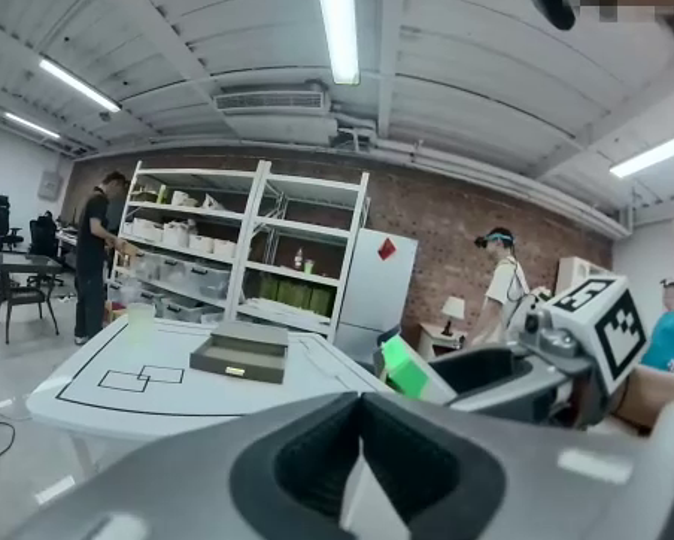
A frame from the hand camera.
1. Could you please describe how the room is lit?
The room is brightly lit by long tube-style lights on the ceiling.
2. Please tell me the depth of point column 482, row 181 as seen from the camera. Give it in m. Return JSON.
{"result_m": 2.23}
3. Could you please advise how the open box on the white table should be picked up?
Grip it gently by its sides and keep it level so that the lid doesn't swing and nothing inside spills.
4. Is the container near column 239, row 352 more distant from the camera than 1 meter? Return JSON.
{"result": false}
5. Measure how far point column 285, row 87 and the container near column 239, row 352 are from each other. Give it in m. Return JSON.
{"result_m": 2.63}
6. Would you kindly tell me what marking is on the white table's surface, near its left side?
Overlapping black rectangular outlines
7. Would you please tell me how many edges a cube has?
Twelve edges
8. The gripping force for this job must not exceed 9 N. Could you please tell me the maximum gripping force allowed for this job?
The maximum gripping force allowed is 9 N.
